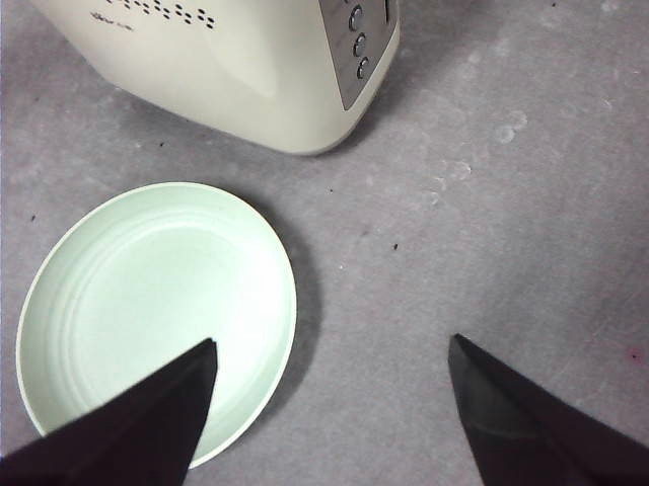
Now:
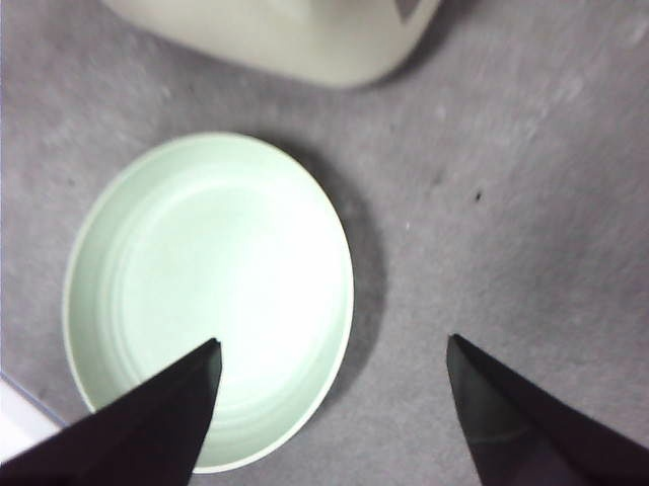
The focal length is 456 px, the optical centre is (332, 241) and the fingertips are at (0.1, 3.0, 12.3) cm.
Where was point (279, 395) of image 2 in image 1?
[221, 410]
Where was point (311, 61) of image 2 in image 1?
[275, 131]
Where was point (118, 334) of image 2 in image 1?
[67, 358]
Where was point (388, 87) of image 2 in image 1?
[329, 159]
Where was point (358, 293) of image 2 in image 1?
[298, 320]
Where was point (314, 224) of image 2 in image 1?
[266, 261]
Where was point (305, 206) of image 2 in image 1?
[259, 245]
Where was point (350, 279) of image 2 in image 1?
[293, 306]
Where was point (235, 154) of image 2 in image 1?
[200, 200]
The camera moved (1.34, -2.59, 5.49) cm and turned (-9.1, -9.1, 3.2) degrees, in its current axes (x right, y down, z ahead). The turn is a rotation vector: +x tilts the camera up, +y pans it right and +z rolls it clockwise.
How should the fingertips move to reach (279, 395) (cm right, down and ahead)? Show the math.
Match in image 1: (221, 410)
Lens distortion: small
With the camera's turn undone = (221, 410) rotated by (9.1, 9.1, -3.2) degrees = (306, 332)
Shift in y = 332 - 395 = -63 px
Pixels from centre = 332 - 241 = 91 px
Depth = (focal length × move down - pixels from centre × move ahead) / shift = (456 × (-2.59) - 91 × 5.49) / (-63) = (-1181.04 - 499.59) / (-63) = -1680.63 / (-63) = 26.7 cm
Right of the camera = (x - centre x) × depth / focal length = (279 - 332) × 26.7 / 456 = -3.1 cm
Down from the camera = (y - centre y) × depth / focal length = (395 - 241) × 26.7 / 456 = 9.0 cm
From the fingertips = (right, down, depth) - fingertips = (-3.1, 9.0, 26.7) - (0.1, 3.0, 12.3) = (-3.2, 6.0, 14.4) cm
Is that point where the fingertips would close? no
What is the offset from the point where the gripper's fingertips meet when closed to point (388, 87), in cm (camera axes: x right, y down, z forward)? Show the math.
Match in image 1: (329, 159)
Lens distortion: small
With the camera's turn undone = (329, 159) rotated by (9.1, 9.1, -3.2) degrees = (397, 78)
Shift in x = 397 - 388 = 9 px, too small to triangulate
Depth by eye ≈ 28.0 cm
Right of the camera = (x - centre x) × depth / focal length = (388 - 332) × 28.0 / 456 = 3.4 cm
Down from the camera = (y - centre y) × depth / focal length = (87 - 241) × 28.0 / 456 = -9.5 cm
From the fingertips = (right, down, depth) - fingertips = (3.4, -9.5, 28.0) - (0.1, 3.0, 12.3) = (3.3, -12.5, 15.7) cm
Is that point where the fingertips would close? no
